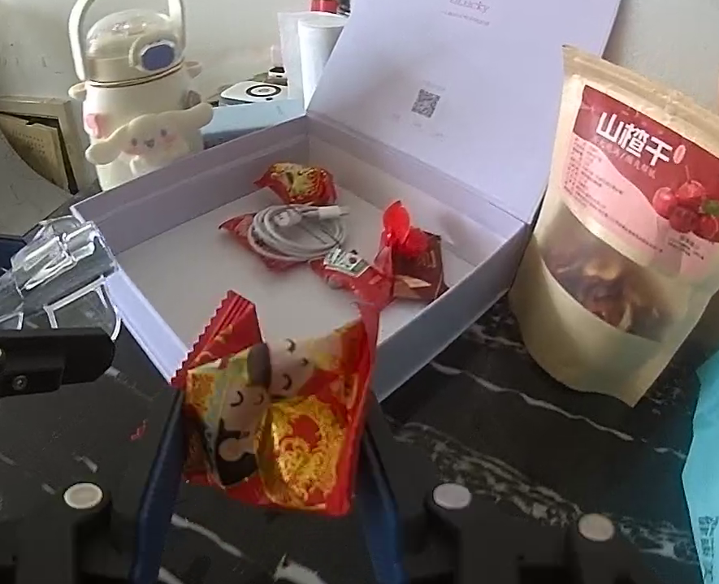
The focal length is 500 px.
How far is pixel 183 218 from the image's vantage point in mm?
382

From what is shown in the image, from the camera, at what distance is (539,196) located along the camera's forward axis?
313 mm

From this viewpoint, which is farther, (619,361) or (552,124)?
(552,124)

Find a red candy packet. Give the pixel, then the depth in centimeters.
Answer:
(279,422), 10.2 centimeters

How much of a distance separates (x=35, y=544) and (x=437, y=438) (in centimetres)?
23.4

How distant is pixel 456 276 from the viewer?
1.177 feet

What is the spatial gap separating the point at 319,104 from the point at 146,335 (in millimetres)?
256

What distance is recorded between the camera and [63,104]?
0.82m

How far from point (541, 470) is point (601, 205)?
0.477 ft

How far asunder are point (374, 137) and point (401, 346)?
0.20m

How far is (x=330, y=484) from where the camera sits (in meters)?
0.09

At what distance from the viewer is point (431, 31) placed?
35.3cm

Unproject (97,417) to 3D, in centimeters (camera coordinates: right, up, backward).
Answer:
(-14.7, -7.5, -25.3)

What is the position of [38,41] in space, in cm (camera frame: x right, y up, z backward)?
(-61.7, 50.5, -74.8)

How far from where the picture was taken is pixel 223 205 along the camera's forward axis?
0.41 meters

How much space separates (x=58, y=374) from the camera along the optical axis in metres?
0.12

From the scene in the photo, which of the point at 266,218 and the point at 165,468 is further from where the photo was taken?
the point at 266,218

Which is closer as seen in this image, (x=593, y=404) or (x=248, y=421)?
(x=248, y=421)
